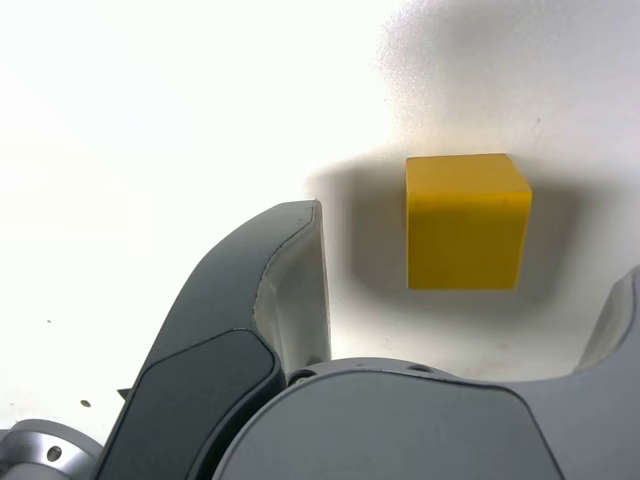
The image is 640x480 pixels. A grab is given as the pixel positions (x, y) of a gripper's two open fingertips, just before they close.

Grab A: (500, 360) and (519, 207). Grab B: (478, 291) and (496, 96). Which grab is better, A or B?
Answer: B

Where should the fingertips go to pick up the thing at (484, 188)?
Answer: [[377, 210], [533, 206]]

